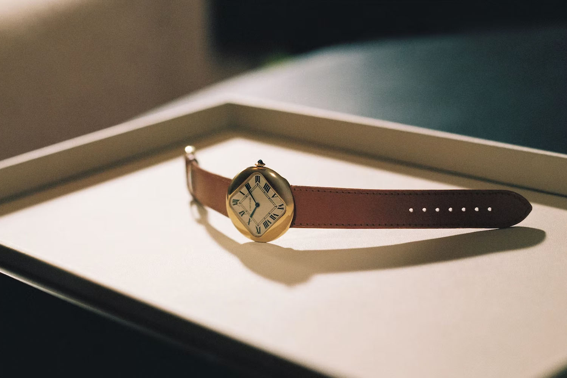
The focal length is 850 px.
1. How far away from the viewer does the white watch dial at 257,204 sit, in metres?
Depth: 0.43 metres.
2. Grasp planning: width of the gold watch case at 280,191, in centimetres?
Roughly 4 centimetres.
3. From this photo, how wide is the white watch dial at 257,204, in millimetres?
28 millimetres, roughly.
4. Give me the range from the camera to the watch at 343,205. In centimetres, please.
Roughly 43 centimetres.
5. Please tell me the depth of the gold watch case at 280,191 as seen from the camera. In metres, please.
It's roughly 0.43 metres from the lens.
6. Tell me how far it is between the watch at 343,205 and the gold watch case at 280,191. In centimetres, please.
They're about 3 centimetres apart.
